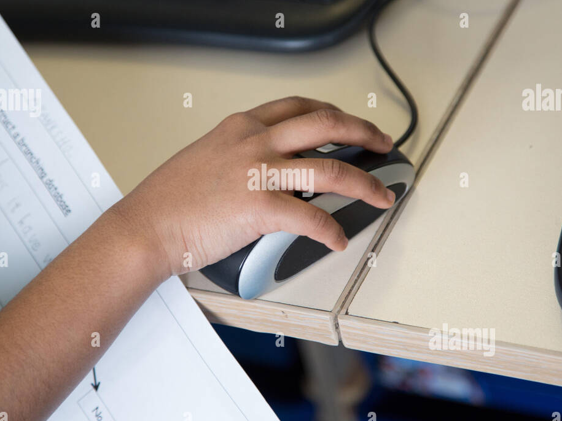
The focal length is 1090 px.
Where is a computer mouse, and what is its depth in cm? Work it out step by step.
Position in the image: (304, 250)
Endpoints: (225, 289), (403, 155)
Apparent size = sqrt((403 - 225)**2 + (289 - 155)**2) = 223 px
Real size ~ 11.0 cm
Distance from the camera = focal length * real size / apparent size = 1090 * 11.0 / 223 = 53.8 cm
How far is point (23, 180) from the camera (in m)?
0.584
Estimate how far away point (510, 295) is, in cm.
51.4
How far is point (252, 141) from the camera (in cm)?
55.9
